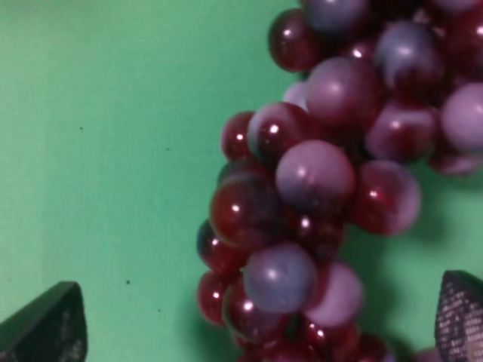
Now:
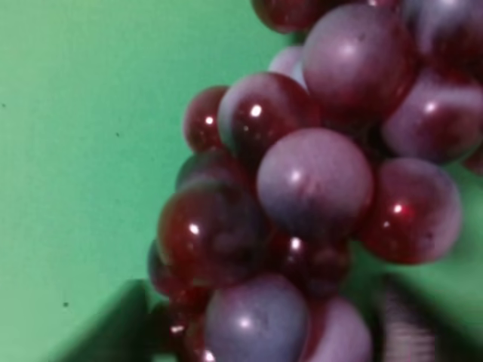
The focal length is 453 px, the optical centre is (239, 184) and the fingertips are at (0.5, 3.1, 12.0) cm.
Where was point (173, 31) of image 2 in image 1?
[210, 72]
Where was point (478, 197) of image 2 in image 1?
[451, 195]
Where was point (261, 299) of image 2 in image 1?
[282, 256]
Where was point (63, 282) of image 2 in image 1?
[125, 263]
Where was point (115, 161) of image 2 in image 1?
[165, 170]
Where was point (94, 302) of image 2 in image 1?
[150, 279]
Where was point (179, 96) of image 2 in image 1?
[216, 120]
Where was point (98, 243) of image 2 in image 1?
[152, 233]
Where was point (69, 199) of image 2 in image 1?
[130, 199]
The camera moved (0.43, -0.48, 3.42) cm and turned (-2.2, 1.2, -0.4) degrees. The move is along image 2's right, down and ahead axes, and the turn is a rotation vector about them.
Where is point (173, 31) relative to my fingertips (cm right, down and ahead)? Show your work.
Match in image 1: (210, 72)
Lens distortion: small
Corrected for the turn = (210, 72) rotated by (2.2, -1.2, 0.4) degrees = (201, 53)
Disparity in x = 201 - 173 = 28 px
Pixels from centre = 201 - 239 = -38 px
Depth = (focal length · move right - pixels from centre · move ahead) / disparity = (453 · 0.43 - (-38) · 3.42) / 28 = (194.79 - (-129.96)) / 28 = 324.75 / 28 = 11.6 cm
Right of the camera = (x - centre x) · depth / focal length = (173 - 239) · 11.6 / 453 = -1.7 cm
Down from the camera = (y - centre y) · depth / focal length = (31 - 184) · 11.6 / 453 = -3.9 cm
Offset = (right, down, depth) - fingertips = (-1.7, -3.9, 11.6) - (0.5, 3.1, 12.0) = (-2.2, -7.0, -0.4) cm
Between the fingers? no
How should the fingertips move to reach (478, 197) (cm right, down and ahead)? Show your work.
Match in image 1: (451, 195)
Lens distortion: small
Corrected for the turn = (451, 195) rotated by (2.2, -1.2, 0.4) degrees = (439, 179)
Disparity in x = 439 - 478 = -39 px
Pixels from centre = 439 - 239 = 200 px
Depth = (focal length · move right - pixels from centre · move ahead) / disparity = (453 · 0.43 - 200 · 3.42) / (-39) = (194.79 - 684) / (-39) = -489.21 / (-39) = 12.5 cm
Right of the camera = (x - centre x) · depth / focal length = (478 - 239) · 12.5 / 453 = 6.6 cm
Down from the camera = (y - centre y) · depth / focal length = (197 - 184) · 12.5 / 453 = 0.4 cm
Offset = (right, down, depth) - fingertips = (6.6, 0.4, 12.5) - (0.5, 3.1, 12.0) = (6.1, -2.7, 0.5) cm
Between the fingers? no
